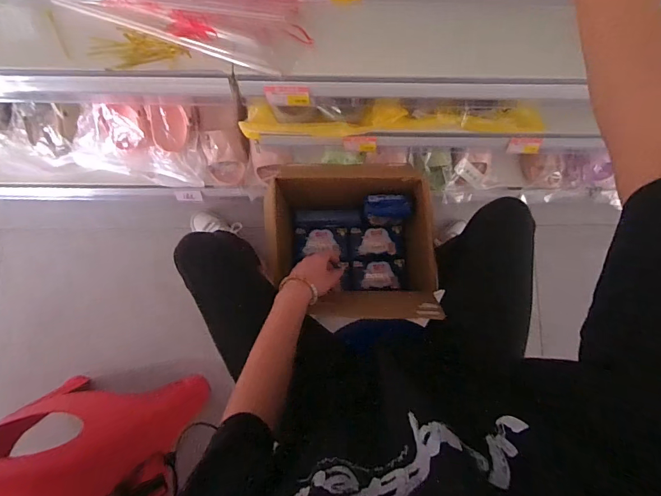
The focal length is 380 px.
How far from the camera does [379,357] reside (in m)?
0.636

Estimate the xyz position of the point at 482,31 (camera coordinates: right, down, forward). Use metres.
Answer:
(0.229, -0.324, 0.558)

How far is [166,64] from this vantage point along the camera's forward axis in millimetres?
624

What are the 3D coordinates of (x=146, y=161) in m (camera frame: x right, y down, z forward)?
(-0.484, -0.228, 1.036)

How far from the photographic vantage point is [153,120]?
0.951m

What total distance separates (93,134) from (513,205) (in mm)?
988

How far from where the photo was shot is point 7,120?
1064 mm

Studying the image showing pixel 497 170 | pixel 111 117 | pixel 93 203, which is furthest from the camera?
pixel 93 203

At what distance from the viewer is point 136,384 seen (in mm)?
1211

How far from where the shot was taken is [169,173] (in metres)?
1.059

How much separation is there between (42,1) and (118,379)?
98.2 cm

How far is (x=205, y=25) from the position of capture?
1.946 feet

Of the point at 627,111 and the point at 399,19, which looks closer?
the point at 627,111

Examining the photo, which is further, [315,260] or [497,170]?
[497,170]

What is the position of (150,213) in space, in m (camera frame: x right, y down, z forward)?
(-0.667, -0.129, 1.465)

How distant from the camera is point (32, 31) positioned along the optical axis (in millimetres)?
637

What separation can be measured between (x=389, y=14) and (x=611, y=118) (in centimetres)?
40.9

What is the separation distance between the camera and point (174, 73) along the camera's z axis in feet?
2.072

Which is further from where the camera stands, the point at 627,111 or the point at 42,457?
the point at 42,457

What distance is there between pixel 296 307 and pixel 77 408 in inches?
24.70

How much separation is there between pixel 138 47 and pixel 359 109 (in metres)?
0.392

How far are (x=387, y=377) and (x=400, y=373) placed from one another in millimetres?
25

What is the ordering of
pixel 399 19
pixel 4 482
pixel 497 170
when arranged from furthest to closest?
pixel 497 170
pixel 4 482
pixel 399 19
